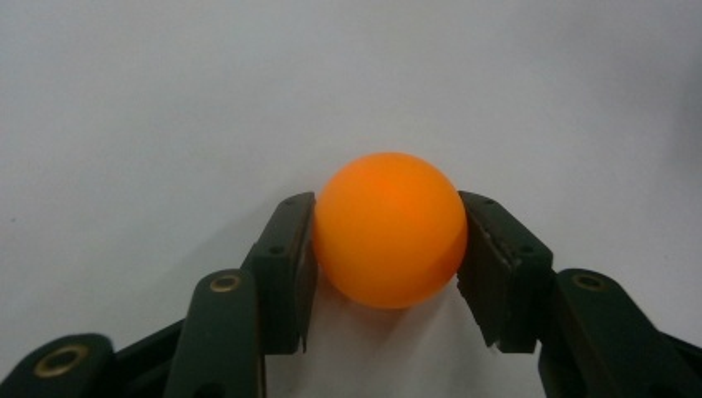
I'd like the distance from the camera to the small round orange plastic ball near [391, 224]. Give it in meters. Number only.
0.073

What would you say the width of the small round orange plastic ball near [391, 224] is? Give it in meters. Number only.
0.035

